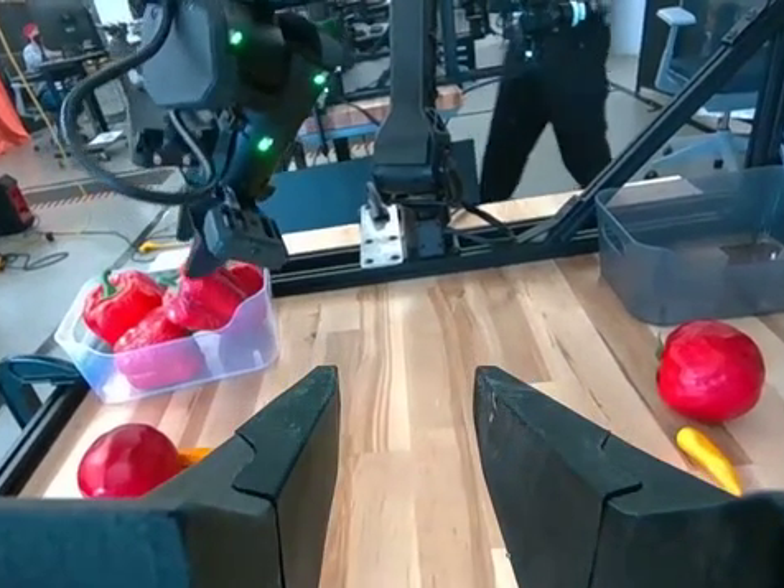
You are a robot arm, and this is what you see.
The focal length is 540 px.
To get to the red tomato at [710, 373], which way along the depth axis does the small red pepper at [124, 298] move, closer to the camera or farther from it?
closer
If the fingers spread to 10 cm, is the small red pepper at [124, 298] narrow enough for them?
yes
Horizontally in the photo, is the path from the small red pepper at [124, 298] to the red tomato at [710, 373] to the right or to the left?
right
